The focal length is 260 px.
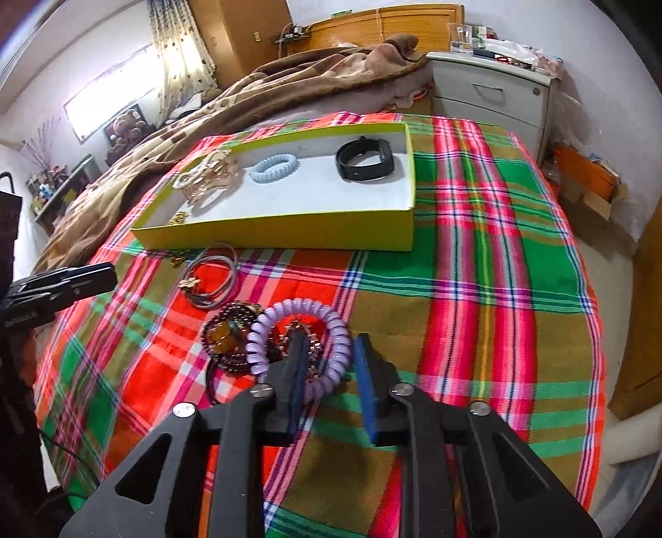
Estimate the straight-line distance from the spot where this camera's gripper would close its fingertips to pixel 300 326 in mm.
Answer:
20

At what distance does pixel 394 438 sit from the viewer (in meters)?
0.064

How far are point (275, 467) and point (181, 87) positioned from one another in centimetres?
283.7

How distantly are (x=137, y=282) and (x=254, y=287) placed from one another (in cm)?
15.1

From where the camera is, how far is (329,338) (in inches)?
5.22

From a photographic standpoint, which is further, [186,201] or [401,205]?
[186,201]

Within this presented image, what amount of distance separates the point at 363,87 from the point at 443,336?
2.232 feet

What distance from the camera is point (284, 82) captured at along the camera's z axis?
32.89 inches

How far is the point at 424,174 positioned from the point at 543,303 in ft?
0.491

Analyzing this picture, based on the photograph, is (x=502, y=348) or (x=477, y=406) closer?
(x=477, y=406)

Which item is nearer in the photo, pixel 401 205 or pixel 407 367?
pixel 407 367

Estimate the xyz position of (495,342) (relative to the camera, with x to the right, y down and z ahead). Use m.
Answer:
(0.087, 0.034, 0.110)

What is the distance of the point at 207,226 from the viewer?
175mm

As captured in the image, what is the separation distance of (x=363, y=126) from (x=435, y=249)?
6.32 inches

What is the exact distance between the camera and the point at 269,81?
98.5 centimetres

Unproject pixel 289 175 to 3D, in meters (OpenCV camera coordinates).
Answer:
(-0.040, -0.105, 0.244)

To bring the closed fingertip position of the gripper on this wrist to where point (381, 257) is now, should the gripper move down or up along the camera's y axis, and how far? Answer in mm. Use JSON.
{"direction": "up", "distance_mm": 50}

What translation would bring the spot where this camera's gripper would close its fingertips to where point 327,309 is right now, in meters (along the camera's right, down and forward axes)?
(-0.002, -0.020, 0.002)

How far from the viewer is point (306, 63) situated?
0.987 metres

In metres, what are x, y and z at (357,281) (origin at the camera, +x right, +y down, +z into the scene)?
(0.017, 0.002, 0.152)

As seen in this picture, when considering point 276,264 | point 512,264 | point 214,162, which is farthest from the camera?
point 214,162

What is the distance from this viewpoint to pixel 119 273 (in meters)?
0.226

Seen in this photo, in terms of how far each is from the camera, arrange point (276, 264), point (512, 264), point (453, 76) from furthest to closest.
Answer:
point (453, 76), point (276, 264), point (512, 264)

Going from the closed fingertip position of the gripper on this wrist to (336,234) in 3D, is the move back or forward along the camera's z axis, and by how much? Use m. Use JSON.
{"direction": "forward", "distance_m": 0.027}

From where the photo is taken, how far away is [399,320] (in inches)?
5.17

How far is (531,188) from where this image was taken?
0.166 metres

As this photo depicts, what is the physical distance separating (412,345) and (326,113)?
0.616 meters
